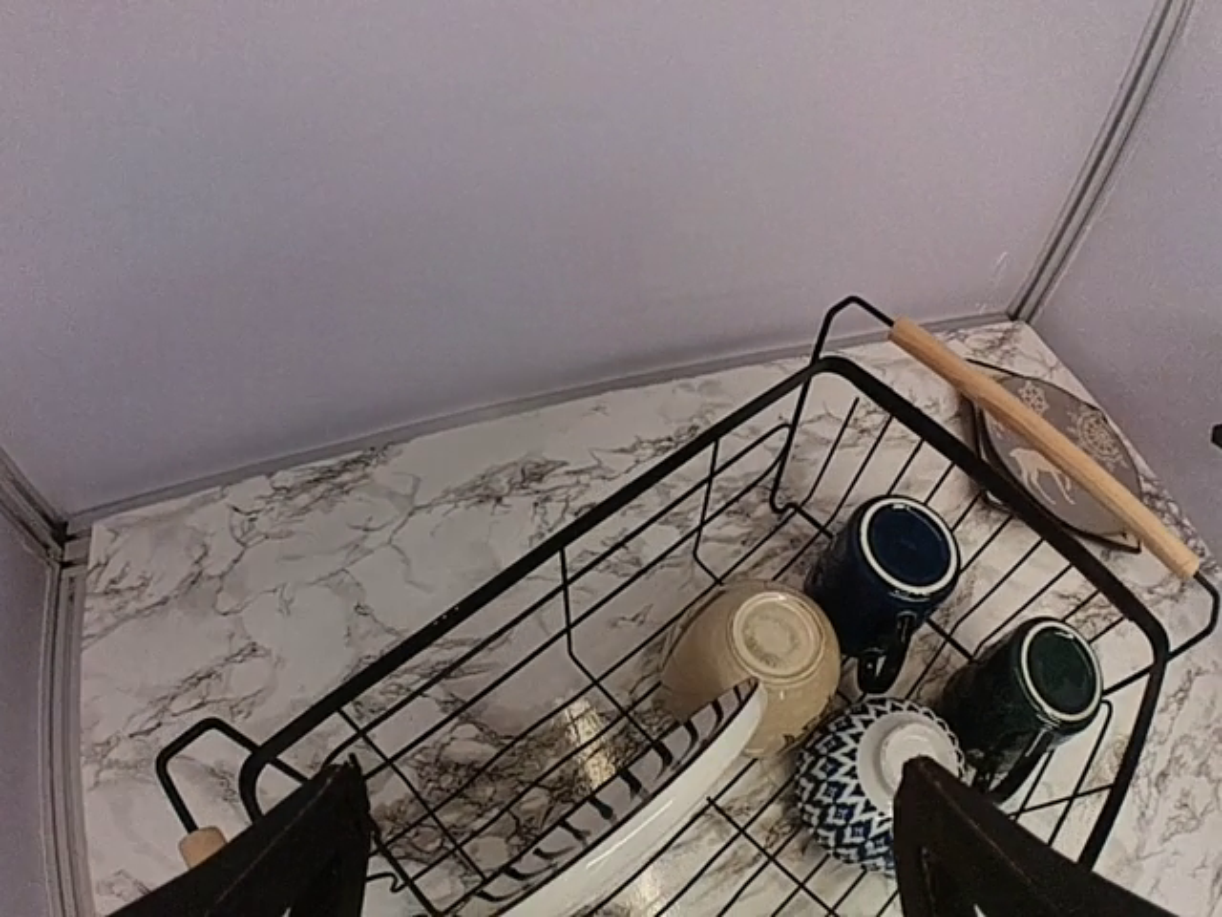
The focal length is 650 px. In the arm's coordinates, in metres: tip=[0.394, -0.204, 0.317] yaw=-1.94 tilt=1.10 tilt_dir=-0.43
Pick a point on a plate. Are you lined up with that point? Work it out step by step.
Plate: at (634, 812)
Where the gripper would land if lowered straight down: (588, 857)
Error right in the image ≈ 0.015 m
Error up in the image ≈ 0.014 m
Image right, in the arm's axes = (cos(yaw), sin(yaw)) = (cos(-1.94), sin(-1.94)) = (-0.361, -0.933)
Image up, in the arm's axes = (-sin(yaw), cos(yaw)) = (0.933, -0.361)
Move = error right × image right + error up × image up = 0.015 × (-0.361, -0.933) + 0.014 × (0.933, -0.361) = (0.008, -0.019) m
Goal = tip + move = (0.394, -0.204) + (0.008, -0.019) = (0.402, -0.223) m
Distance to move = √(0.008² + (-0.019)²) = 0.021 m
Lined up (within 0.02 m)? 0.021 ≥ 0.02, so no
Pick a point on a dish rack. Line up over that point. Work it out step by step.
Dish rack: at (489, 725)
Where the gripper would land if lowered straight down: (588, 857)
Error right in the image ≈ -0.056 m
Error up in the image ≈ 0.097 m
Image right, in the arm's axes = (cos(yaw), sin(yaw)) = (cos(-1.94), sin(-1.94)) = (-0.361, -0.933)
Image up, in the arm's axes = (-sin(yaw), cos(yaw)) = (0.933, -0.361)
Move = error right × image right + error up × image up = -0.056 × (-0.361, -0.933) + 0.097 × (0.933, -0.361) = (0.111, 0.017) m
Goal = tip + move = (0.394, -0.204) + (0.111, 0.017) = (0.505, -0.187) m
Distance to move = √(0.111² + 0.017²) = 0.112 m
Already lined up (within 0.02 m)? 0.112 ≥ 0.02, so no
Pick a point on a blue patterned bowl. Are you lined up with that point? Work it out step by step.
Blue patterned bowl: at (850, 765)
Where the gripper would land if lowered straight down: (588, 857)
Error right in the image ≈ 0.157 m
Error up in the image ≈ 0.055 m
Image right, in the arm's axes = (cos(yaw), sin(yaw)) = (cos(-1.94), sin(-1.94)) = (-0.361, -0.933)
Image up, in the arm's axes = (-sin(yaw), cos(yaw)) = (0.933, -0.361)
Move = error right × image right + error up × image up = 0.157 × (-0.361, -0.933) + 0.055 × (0.933, -0.361) = (-0.005, -0.166) m
Goal = tip + move = (0.394, -0.204) + (-0.005, -0.166) = (0.389, -0.370) m
Distance to move = √((-0.005)² + (-0.166)²) = 0.166 m
Lined up (within 0.02 m)? 0.166 ≥ 0.02, so no
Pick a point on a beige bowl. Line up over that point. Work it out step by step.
Beige bowl: at (757, 629)
Where the gripper would land if lowered straight down: (588, 857)
Error right in the image ≈ 0.100 m
Error up in the image ≈ 0.134 m
Image right, in the arm's axes = (cos(yaw), sin(yaw)) = (cos(-1.94), sin(-1.94)) = (-0.361, -0.933)
Image up, in the arm's axes = (-sin(yaw), cos(yaw)) = (0.933, -0.361)
Move = error right × image right + error up × image up = 0.100 × (-0.361, -0.933) + 0.134 × (0.933, -0.361) = (0.089, -0.142) m
Goal = tip + move = (0.394, -0.204) + (0.089, -0.142) = (0.483, -0.346) m
Distance to move = √(0.089² + (-0.142)²) = 0.168 m
Already lined up (within 0.02 m)? 0.168 ≥ 0.02, so no
